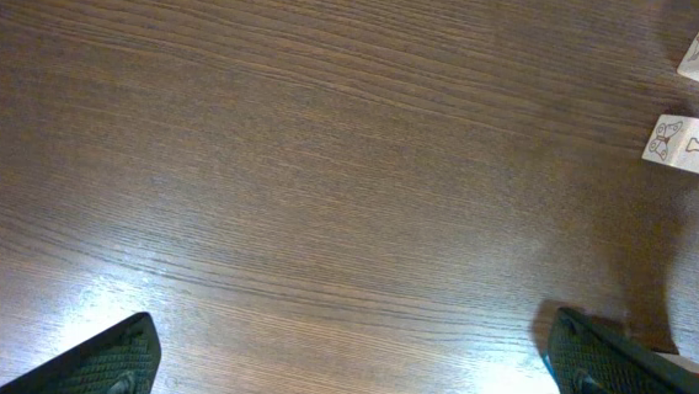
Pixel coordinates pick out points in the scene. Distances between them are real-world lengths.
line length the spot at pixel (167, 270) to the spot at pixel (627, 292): 13.8 inches
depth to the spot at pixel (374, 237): 11.6 inches
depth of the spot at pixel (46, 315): 13.0 inches
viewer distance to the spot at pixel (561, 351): 3.5 inches
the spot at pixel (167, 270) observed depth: 12.3 inches
